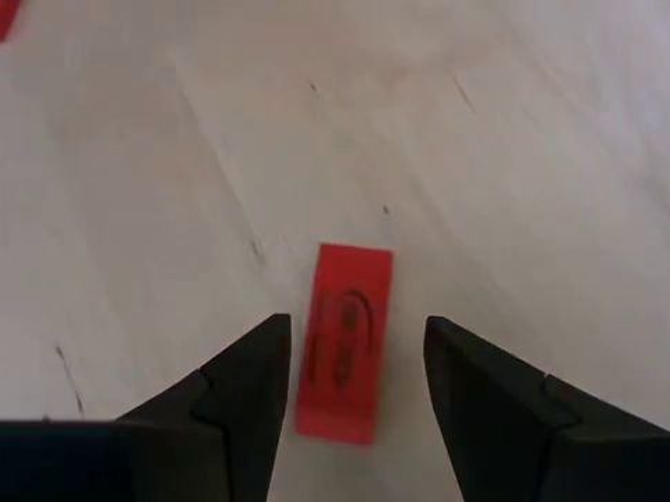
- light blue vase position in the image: not in the image
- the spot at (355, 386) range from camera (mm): 113
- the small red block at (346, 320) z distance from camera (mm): 118
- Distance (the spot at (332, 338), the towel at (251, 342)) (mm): not in the image
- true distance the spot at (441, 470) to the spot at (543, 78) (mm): 114
